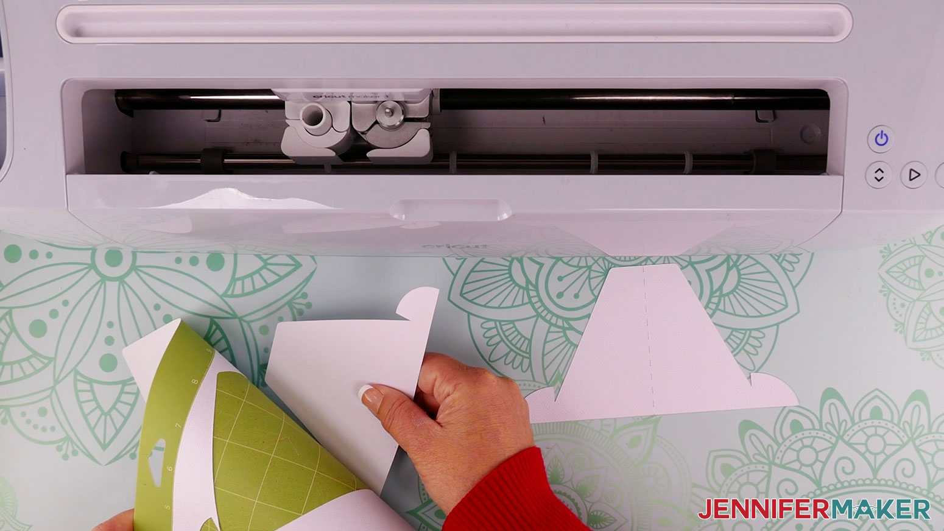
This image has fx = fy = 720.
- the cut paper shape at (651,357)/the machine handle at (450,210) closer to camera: machine handle
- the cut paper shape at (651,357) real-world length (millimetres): 178
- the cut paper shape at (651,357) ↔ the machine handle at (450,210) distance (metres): 0.198
